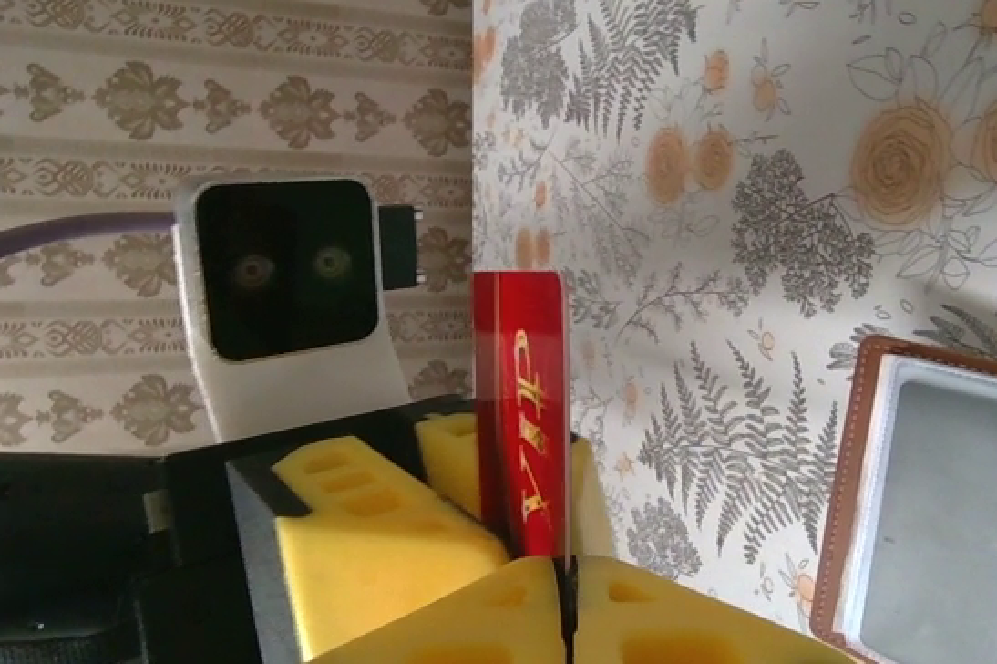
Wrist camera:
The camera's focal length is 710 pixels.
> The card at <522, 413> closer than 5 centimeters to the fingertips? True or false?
true
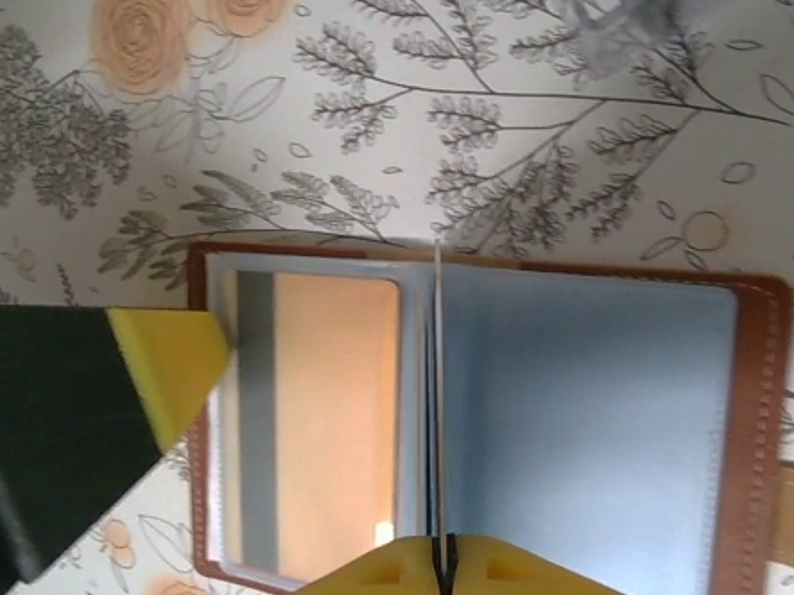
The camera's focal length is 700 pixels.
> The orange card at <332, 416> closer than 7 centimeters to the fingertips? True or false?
false
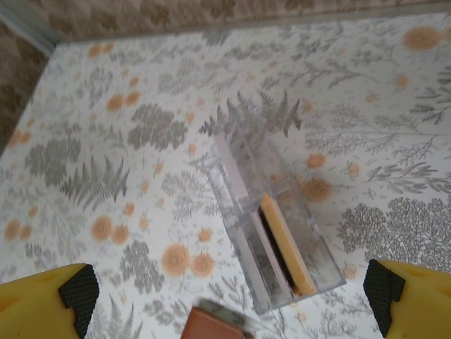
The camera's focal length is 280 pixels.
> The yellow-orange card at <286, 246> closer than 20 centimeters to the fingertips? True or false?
true
